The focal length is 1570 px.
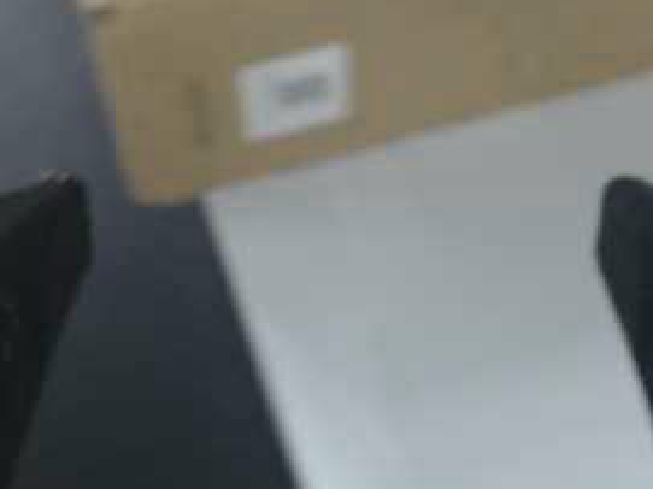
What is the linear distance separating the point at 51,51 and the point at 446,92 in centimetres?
13.3

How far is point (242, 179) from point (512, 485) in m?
0.09

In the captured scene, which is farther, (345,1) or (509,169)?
(509,169)

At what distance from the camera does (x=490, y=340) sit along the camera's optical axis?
1.188 feet

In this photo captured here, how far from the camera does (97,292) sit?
1.258ft

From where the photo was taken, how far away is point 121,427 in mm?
370

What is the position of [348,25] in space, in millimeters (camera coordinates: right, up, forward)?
(4, 40, 286)

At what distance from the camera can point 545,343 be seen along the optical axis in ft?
1.18

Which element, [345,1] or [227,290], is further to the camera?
[227,290]

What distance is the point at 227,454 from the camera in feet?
1.20

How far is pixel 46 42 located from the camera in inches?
16.15

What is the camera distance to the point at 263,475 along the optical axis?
1.196 ft

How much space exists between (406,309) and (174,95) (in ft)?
0.33

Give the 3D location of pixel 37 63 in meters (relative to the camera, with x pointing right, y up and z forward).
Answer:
(-0.076, 0.047, 0.408)

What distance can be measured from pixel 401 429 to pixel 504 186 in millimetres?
63

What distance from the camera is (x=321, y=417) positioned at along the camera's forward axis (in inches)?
14.20

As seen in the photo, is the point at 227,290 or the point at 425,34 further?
the point at 227,290

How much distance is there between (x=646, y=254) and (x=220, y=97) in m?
0.16

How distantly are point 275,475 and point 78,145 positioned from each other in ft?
0.33

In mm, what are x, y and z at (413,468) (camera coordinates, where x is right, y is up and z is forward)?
(19, -50, 354)

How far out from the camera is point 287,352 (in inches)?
14.47
